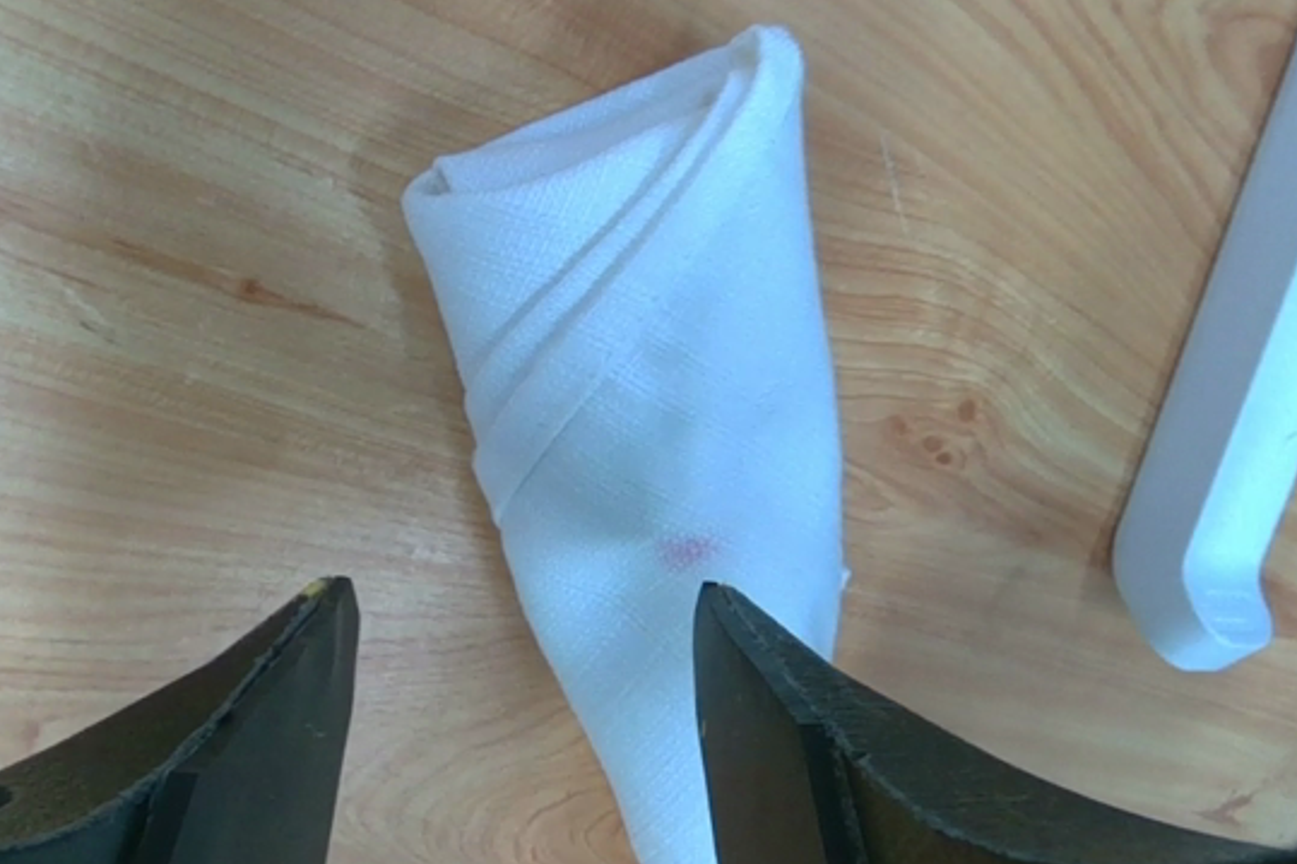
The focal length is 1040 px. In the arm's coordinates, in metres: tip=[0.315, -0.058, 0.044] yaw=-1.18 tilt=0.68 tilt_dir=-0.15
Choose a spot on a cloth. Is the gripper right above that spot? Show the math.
Cloth: pixel (609, 232)
Going straight down, the gripper lands at: (438, 514)
Error right in the picture ≈ 0.020 m
Error up in the picture ≈ 0.050 m
Picture right, in the arm's axes = (cos(yaw), sin(yaw)) = (cos(-1.18), sin(-1.18)) = (0.381, -0.925)
Picture up, in the arm's axes = (-sin(yaw), cos(yaw)) = (0.925, 0.381)
Move = error right × picture right + error up × picture up = 0.020 × (0.381, -0.925) + 0.050 × (0.925, 0.381) = (0.054, 0.001) m
Goal = tip + move = (0.315, -0.058) + (0.054, 0.001) = (0.369, -0.057) m
Length of the move = √(0.054² + 0.001²) = 0.054 m
Lined up (within 0.02 m)? 0.054 ≥ 0.02, so no
